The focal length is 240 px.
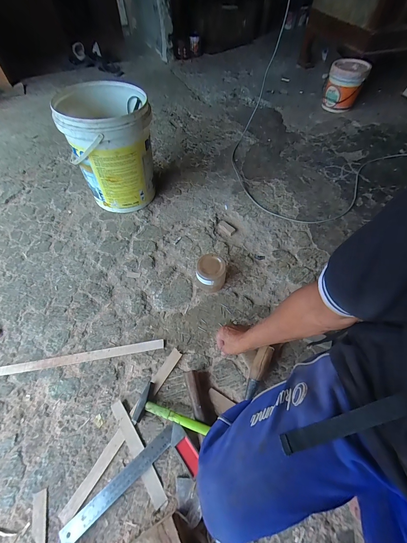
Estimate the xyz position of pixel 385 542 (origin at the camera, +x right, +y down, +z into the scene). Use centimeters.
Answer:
(30.1, 44.8, 39.2)

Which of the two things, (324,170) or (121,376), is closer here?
(121,376)

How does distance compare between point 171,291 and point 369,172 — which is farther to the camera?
point 369,172

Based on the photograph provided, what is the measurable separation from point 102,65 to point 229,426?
91.35 inches

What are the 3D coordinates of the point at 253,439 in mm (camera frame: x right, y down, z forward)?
(75, 251, 356)

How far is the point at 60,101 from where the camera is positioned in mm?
796

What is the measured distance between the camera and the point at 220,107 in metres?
1.45

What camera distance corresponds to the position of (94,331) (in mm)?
720

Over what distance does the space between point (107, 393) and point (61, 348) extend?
0.650ft

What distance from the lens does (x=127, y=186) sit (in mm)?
888

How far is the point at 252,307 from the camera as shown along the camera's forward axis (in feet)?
2.46

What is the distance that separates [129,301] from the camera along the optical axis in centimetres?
77.4

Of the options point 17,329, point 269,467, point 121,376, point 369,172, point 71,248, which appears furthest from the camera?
point 369,172

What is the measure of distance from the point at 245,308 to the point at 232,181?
61.5 centimetres

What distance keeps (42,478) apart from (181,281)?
0.59 metres

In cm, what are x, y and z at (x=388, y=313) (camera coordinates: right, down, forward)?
(21.6, 4.9, 27.7)

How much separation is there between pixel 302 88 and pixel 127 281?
5.549 feet

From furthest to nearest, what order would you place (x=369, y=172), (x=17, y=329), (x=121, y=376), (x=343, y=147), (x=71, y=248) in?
1. (x=343, y=147)
2. (x=369, y=172)
3. (x=71, y=248)
4. (x=17, y=329)
5. (x=121, y=376)

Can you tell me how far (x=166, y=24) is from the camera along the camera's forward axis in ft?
5.33

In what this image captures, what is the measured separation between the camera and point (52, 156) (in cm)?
121.1

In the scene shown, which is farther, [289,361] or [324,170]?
[324,170]

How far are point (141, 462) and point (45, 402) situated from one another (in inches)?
11.85

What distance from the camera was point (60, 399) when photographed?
0.63 m
